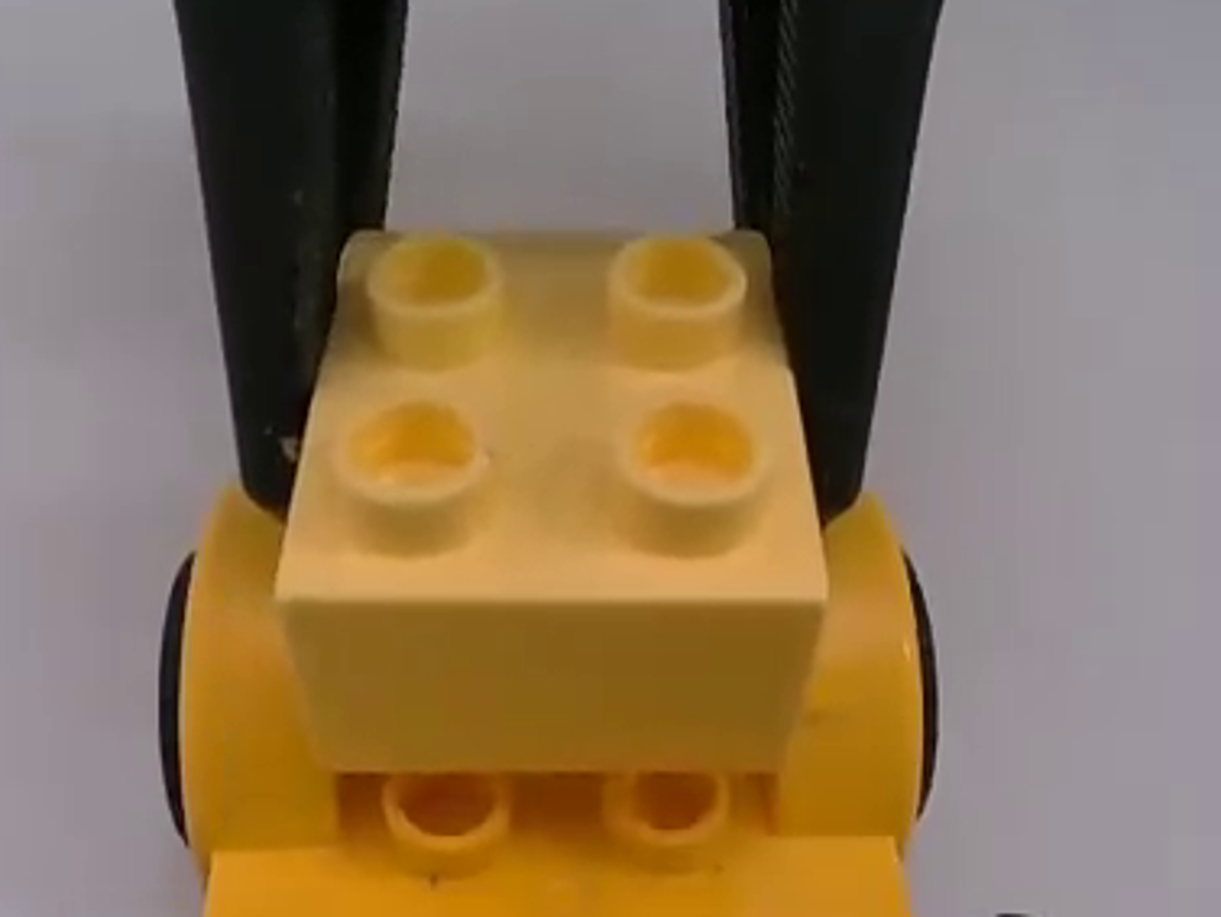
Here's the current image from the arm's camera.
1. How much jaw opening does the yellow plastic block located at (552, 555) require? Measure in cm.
~3.3 cm
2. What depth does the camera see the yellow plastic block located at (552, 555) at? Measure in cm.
~7.8 cm
